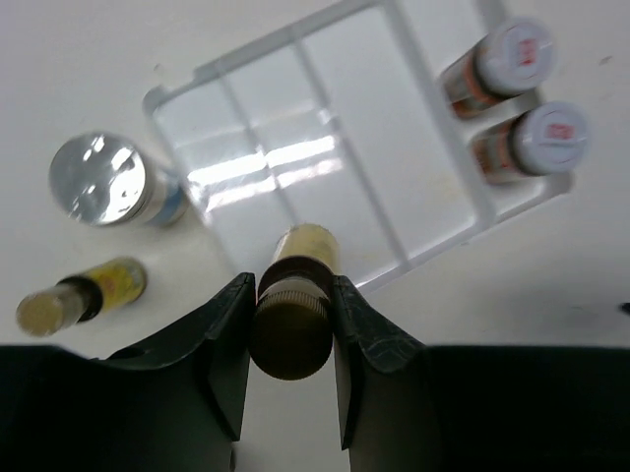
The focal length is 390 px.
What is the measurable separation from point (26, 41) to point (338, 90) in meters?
0.304

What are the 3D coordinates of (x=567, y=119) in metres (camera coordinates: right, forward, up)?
(0.223, 0.329, 0.104)

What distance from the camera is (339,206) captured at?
0.403 metres

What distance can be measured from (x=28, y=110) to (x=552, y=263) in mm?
574

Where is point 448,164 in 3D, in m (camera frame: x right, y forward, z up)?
(0.152, 0.416, 0.081)

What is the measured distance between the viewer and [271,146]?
0.393 meters

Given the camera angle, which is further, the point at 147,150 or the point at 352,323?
the point at 147,150

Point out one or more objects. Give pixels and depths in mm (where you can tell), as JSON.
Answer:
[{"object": "slim yellow bottle", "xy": [307, 248]}, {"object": "silver-capped shaker", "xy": [99, 179], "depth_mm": 238}, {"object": "tray", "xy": [175, 95], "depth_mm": 379}]

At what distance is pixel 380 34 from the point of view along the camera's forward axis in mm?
401

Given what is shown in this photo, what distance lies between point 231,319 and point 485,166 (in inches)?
14.50

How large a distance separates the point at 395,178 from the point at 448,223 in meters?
0.077

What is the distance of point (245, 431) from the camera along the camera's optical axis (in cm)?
40.5

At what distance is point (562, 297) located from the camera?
1.448 ft

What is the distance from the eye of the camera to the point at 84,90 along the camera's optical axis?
372 mm

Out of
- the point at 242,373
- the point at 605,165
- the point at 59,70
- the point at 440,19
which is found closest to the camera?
the point at 242,373

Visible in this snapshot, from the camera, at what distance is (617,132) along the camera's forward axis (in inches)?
17.39

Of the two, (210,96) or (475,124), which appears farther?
(475,124)

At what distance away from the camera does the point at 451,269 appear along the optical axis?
42.4 cm
